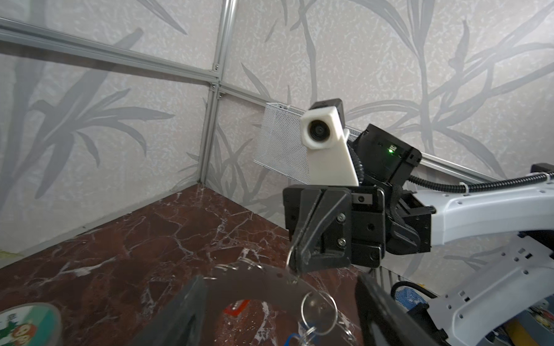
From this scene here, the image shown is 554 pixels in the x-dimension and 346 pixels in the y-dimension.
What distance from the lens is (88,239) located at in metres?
0.49

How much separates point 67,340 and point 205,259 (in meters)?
0.25

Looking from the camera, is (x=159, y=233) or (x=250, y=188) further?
(x=250, y=188)

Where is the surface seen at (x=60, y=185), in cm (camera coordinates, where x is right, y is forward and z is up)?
(-47.8, 46.8, -2.5)

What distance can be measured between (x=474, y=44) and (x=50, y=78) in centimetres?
92.0

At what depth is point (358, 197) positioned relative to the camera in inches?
8.12

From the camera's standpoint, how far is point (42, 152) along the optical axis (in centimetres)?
42.2

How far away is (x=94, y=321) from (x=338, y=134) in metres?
0.48

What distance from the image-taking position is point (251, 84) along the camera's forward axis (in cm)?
73.2

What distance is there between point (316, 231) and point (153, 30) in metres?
0.62

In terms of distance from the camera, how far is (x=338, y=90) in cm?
63.2

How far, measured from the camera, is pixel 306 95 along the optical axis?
67.1 centimetres

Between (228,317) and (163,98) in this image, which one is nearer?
(228,317)

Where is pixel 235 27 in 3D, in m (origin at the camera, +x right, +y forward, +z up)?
(-0.143, 0.706, 0.468)

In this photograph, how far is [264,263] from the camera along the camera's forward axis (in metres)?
0.58

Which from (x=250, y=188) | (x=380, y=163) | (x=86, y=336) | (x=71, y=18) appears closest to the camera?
(x=380, y=163)

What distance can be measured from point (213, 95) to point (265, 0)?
335 mm

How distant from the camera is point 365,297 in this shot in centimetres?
8.6

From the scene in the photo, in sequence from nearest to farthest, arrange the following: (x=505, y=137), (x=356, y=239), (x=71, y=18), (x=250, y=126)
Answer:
(x=356, y=239) < (x=71, y=18) < (x=505, y=137) < (x=250, y=126)

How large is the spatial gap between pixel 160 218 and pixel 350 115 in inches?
24.90

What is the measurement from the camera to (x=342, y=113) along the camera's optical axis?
0.629 feet

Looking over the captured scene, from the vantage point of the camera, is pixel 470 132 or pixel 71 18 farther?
pixel 470 132

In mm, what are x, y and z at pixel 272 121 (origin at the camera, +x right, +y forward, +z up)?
(-16, 689, 162)
